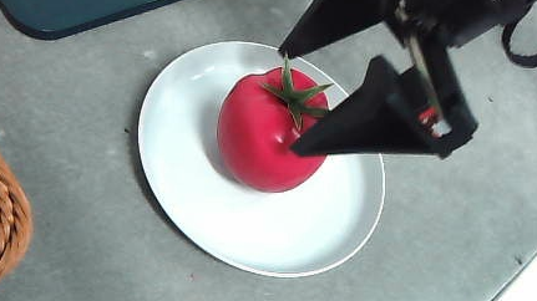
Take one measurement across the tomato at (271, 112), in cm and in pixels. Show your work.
True span ≈ 7.9 cm
Opposite edges: (268, 190), (274, 70)
Apparent span = √((274 − 268)² + (190 − 70)²) = 120 px
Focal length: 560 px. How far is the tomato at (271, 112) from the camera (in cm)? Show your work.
Depth = focal length × true span / apparent span = 560 × 7.9 / 120 = 36.9 cm
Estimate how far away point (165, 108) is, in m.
0.398
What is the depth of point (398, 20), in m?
0.311
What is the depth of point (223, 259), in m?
0.365
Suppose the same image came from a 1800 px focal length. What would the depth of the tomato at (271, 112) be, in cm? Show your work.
Depth = focal length × true span / apparent span = 1800 × 7.9 / 120 = 118.5 cm
